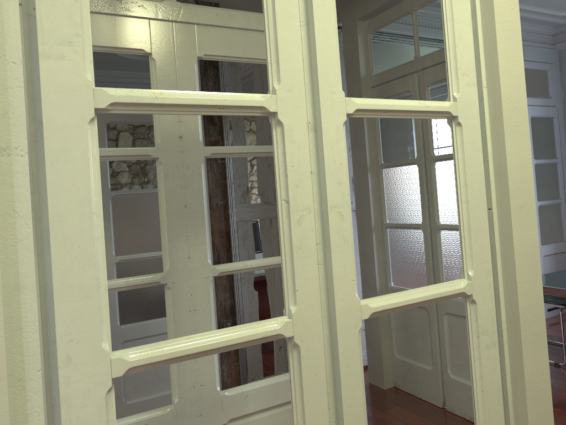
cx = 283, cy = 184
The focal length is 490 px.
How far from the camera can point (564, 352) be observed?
366cm

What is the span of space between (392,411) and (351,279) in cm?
253

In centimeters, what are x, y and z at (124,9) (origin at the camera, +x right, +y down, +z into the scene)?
(-54, -60, 166)

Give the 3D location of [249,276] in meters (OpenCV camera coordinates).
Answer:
(-0.24, 0.65, 3.51)

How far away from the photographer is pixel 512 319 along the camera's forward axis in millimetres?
1228

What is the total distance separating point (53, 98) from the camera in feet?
2.52

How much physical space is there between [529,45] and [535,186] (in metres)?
1.46

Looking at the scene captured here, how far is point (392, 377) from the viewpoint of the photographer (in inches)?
139

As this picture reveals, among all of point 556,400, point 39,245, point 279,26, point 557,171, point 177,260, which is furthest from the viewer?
point 557,171

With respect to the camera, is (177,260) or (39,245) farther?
(177,260)

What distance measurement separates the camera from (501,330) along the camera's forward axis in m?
1.24

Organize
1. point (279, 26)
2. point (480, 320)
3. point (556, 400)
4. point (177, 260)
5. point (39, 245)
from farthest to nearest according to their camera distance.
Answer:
point (556, 400), point (177, 260), point (480, 320), point (279, 26), point (39, 245)

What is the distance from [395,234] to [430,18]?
1453 mm

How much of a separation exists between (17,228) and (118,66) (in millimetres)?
2630

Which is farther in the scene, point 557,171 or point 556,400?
point 557,171

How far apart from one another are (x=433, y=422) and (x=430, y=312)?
0.65 metres

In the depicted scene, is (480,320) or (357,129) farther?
(357,129)

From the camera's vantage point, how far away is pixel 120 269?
3080 millimetres

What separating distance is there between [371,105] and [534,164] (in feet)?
15.1

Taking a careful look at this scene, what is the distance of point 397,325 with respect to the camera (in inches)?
137

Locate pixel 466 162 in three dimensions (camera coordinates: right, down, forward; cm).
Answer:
(45, -5, 121)

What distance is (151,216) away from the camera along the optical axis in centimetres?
319

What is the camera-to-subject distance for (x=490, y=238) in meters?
1.26
